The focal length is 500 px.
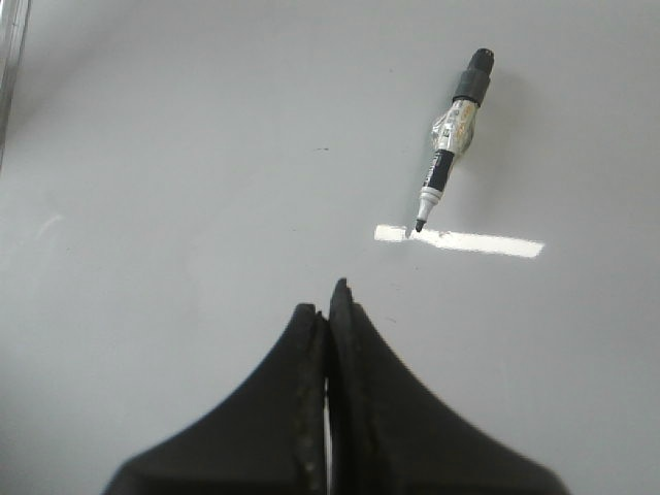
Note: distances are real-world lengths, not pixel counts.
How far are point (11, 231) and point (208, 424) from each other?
0.367 metres

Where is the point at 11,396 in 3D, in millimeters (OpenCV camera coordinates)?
(-223, 120, 355)

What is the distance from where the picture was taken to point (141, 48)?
379 millimetres

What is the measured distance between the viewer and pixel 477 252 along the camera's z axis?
36.3cm

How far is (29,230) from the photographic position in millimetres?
367

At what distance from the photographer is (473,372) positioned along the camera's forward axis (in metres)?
0.354

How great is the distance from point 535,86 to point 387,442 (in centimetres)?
36.5

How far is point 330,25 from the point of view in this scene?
0.380 meters

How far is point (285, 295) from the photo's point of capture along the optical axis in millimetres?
361

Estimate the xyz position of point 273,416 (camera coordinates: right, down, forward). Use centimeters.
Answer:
(-0.8, 2.7, 7.1)

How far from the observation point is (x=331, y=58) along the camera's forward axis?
14.86 inches

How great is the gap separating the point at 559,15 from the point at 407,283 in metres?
0.228

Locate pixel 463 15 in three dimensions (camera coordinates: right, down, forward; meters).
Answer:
(0.099, -0.155, 0.380)

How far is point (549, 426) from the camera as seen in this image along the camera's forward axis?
0.351m

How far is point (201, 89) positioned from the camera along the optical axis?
376 mm

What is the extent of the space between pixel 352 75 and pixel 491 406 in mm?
256

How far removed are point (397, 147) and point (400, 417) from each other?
0.312 m

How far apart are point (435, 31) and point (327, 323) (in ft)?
1.032
